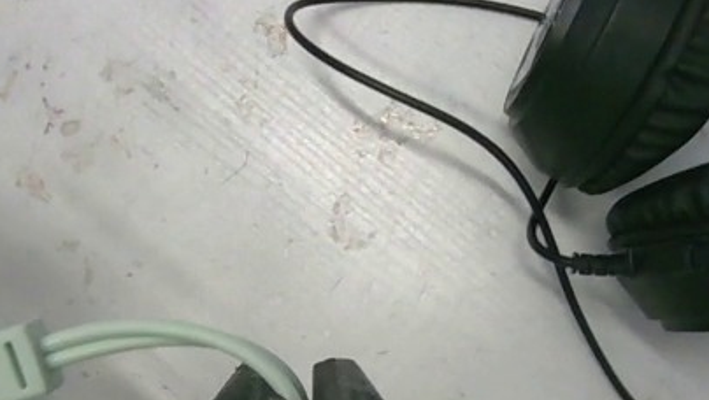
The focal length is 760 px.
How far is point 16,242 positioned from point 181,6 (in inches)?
5.34

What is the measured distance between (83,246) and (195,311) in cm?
6.2

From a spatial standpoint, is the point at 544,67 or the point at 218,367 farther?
the point at 218,367

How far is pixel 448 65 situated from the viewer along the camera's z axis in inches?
13.48

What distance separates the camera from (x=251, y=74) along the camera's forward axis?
351 millimetres

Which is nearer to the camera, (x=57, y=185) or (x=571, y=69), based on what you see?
(x=571, y=69)

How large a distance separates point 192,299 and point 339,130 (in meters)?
0.10

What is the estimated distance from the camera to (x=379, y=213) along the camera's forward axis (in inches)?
13.27

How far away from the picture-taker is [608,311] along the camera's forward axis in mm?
321

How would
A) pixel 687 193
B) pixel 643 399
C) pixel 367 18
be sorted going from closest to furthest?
pixel 687 193
pixel 643 399
pixel 367 18

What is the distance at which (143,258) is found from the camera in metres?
0.34

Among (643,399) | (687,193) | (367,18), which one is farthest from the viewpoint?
(367,18)

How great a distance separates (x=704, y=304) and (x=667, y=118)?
59 millimetres

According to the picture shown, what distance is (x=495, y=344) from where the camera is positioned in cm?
32.4

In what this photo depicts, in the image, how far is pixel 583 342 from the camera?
321mm

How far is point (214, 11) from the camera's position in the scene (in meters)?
0.36

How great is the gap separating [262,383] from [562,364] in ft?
0.75

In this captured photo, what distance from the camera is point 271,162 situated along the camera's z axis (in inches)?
13.59

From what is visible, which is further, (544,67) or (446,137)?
(446,137)

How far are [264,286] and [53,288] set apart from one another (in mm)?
101

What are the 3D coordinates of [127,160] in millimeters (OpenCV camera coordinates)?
(-106, -18, 352)

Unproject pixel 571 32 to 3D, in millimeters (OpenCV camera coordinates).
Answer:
(68, -52, 249)

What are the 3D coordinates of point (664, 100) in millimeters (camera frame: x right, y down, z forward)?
(93, -29, 237)
